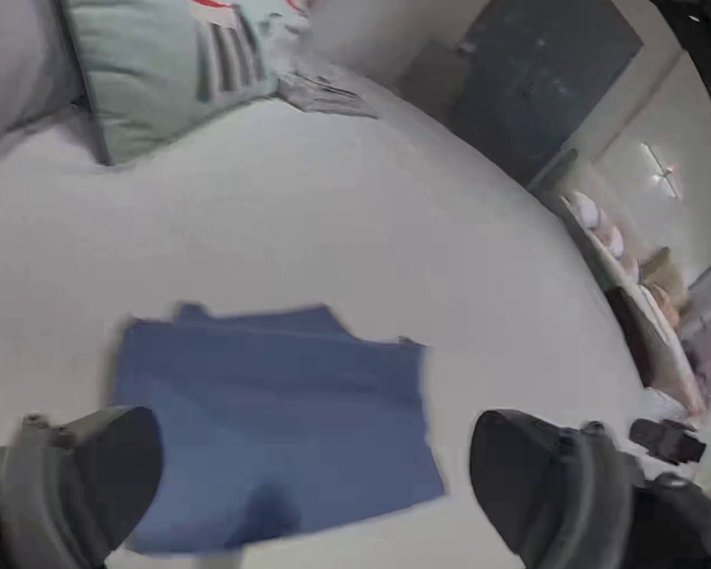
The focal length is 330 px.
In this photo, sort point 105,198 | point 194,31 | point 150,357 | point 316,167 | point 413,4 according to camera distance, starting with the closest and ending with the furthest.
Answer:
point 150,357
point 105,198
point 194,31
point 316,167
point 413,4

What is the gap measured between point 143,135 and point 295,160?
0.719ft

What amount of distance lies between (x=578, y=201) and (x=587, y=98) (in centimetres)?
99.3

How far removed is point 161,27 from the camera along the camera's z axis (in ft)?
0.810

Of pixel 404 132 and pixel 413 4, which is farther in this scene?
pixel 413 4

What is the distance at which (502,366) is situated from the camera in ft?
1.384

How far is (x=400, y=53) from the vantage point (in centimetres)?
226.1

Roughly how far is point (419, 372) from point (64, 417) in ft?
1.006

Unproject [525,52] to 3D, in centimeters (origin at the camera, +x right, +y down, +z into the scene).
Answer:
(152.6, -192.8, 213.3)

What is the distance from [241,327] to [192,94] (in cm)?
29.3

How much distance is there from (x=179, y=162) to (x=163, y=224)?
105mm

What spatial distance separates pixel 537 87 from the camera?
7.683 feet

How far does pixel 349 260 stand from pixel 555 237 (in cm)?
113.1

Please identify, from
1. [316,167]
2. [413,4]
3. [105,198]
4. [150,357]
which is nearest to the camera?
[150,357]

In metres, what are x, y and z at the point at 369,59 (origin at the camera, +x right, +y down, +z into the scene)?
(0.159, -1.848, 2.312)

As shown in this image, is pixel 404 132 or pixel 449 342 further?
pixel 404 132

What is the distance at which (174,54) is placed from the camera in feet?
0.905

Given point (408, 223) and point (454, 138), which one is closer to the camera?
point (408, 223)

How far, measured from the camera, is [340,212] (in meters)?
0.429

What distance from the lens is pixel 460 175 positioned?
2.888 feet

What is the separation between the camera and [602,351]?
0.741 m

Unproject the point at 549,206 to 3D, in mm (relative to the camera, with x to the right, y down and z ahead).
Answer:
(1910, -718, 2823)

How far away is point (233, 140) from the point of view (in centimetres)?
40.2
